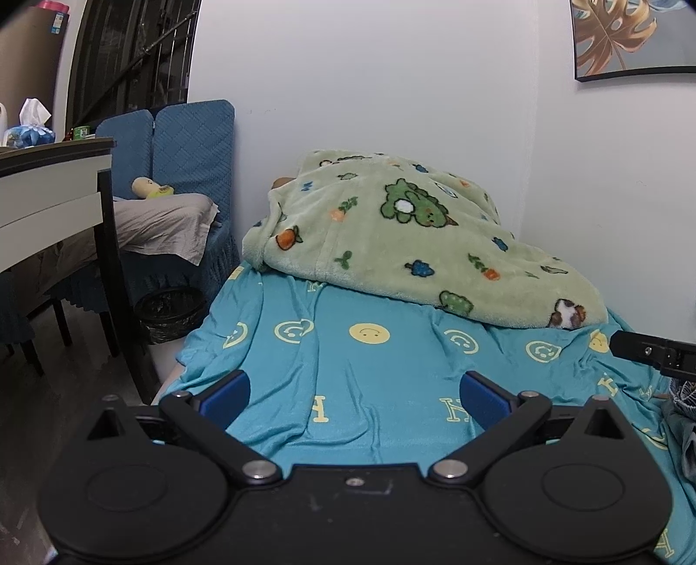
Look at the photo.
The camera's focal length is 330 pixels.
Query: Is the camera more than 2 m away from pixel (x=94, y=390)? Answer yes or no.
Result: no
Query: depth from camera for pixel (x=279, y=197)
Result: 0.814 m
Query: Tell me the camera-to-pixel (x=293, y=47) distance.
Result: 0.930 m
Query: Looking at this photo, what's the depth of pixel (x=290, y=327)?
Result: 0.521 m
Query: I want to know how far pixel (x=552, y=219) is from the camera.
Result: 1.041 m
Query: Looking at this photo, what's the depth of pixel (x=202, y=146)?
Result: 1.002 m
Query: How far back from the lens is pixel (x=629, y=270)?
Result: 0.660 m
